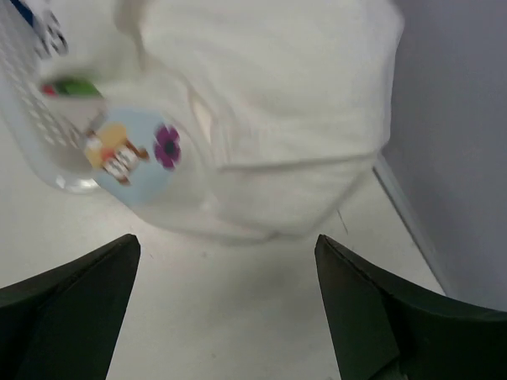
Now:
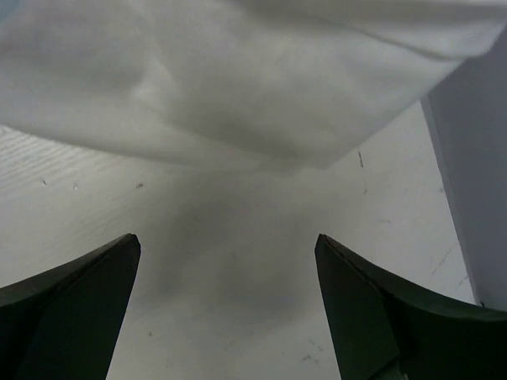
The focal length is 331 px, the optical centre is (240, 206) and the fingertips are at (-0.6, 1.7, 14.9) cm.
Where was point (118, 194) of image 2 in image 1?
[190, 261]
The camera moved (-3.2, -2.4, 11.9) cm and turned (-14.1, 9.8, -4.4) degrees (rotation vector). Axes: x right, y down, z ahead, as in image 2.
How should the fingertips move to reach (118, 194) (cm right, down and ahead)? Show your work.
Match in image 1: (190, 261)
Lens distortion: small
Corrected for the turn = (190, 261) rotated by (14.1, -9.8, 4.4) degrees = (129, 173)
Shift in y = 173 − 194 = -21 px
Pixels from centre = 173 − 206 = -33 px
Depth = (focal length × move down − pixels from centre × move ahead) ÷ shift = (331 × (-2.4) − (-33) × 11.9) ÷ (-21) = (-794.4 − (-392.7)) ÷ (-21) = -401.7 ÷ (-21) = 19.1 cm
Right of the camera = (x − centre x) × depth ÷ focal length = (118 − 240) × 19.1 ÷ 331 = -7.0 cm
Down from the camera = (y − centre y) × depth ÷ focal length = (194 − 206) × 19.1 ÷ 331 = -0.7 cm
Offset = (right, down, depth) − fingertips = (-7.0, -0.7, 19.1) − (-0.6, 1.7, 14.9) = (-6.4, -2.4, 4.2) cm
Is that point where the fingertips would close? no
